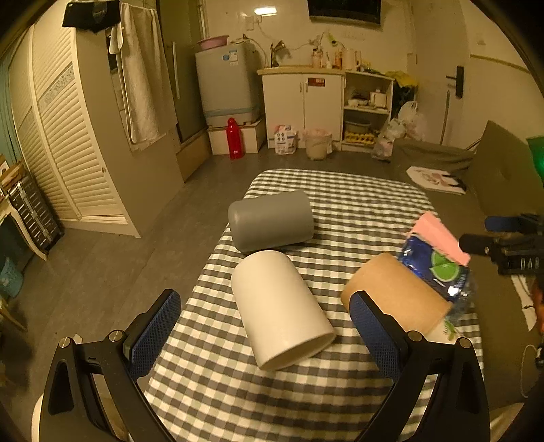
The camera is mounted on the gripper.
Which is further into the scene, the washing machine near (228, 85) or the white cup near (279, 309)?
My answer is the washing machine.

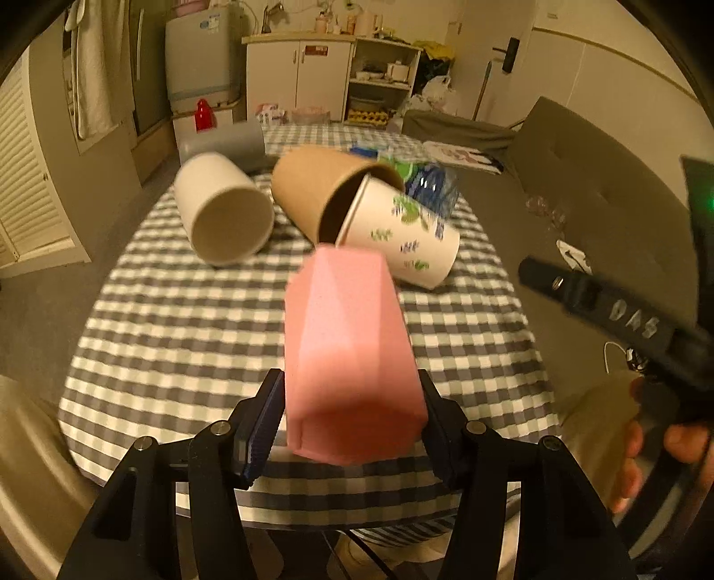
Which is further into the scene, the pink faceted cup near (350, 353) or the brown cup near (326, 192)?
My answer is the brown cup.

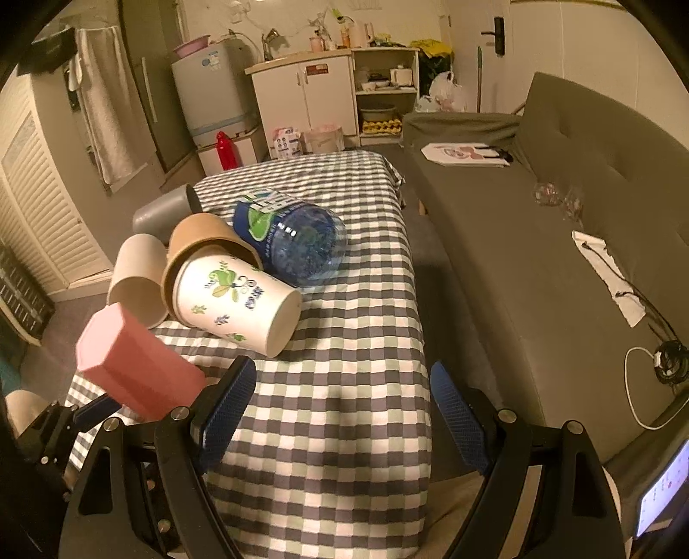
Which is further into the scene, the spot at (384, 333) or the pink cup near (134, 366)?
My answer is the spot at (384, 333).

